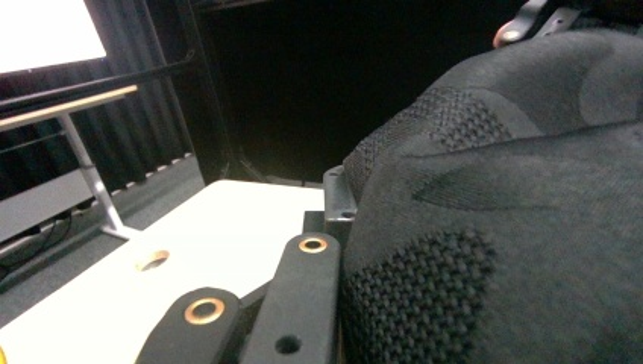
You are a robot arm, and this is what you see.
- Identify the one closer to the camera: point x=73, y=346 or the fabric at pixel x=492, y=228.
- The fabric at pixel x=492, y=228.
- Need depth of point x=243, y=55 from the camera.
- ~107.9 centimeters.
- Please report the distance between the lens and point x=455, y=207.
- ~6.0 centimeters.
- What's the as-the-crow-flies distance from the fabric at pixel x=492, y=228 to point x=243, y=55?
- ~114.5 centimeters.
- What's the depth of point x=358, y=128 in this frame?
- ~94.2 centimeters.
- Compute the depth of point x=120, y=18 in camera coordinates.
- ~201.9 centimeters.
- I want to know how far point x=56, y=317 is from point x=358, y=128.
- ~76.2 centimeters.
